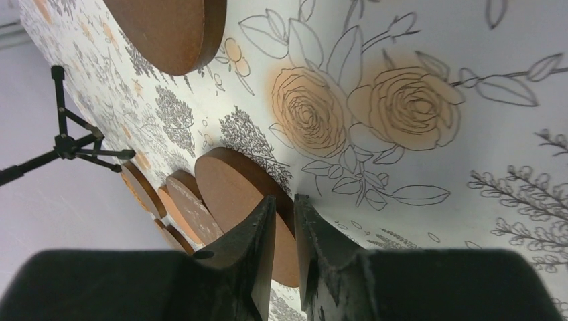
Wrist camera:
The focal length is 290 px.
Query: From where this photo was taken, how far away is the spot at (350, 79)?
1) 5.1 cm
2) 2.9 cm
3) 9.1 cm
4) 1.6 cm
Result: 3
Query: Which object lies further away from the lens, the spot at (240, 149) or the spot at (356, 215)?
1) the spot at (240, 149)
2) the spot at (356, 215)
Result: 1
Query: The spot at (498, 162) and the spot at (382, 172): distance?
1) 3.6 cm
2) 1.6 cm
3) 0.7 cm
4) 0.3 cm
Result: 1
Query: Which is closer to the camera if you compare the spot at (467, 265) and the spot at (229, 156)?
1) the spot at (229, 156)
2) the spot at (467, 265)
Result: 2
Query: What's the distance from my viewpoint to the spot at (382, 172)?
1) 15.5 cm
2) 35.5 cm
3) 23.4 cm
4) 10.2 cm
Result: 4
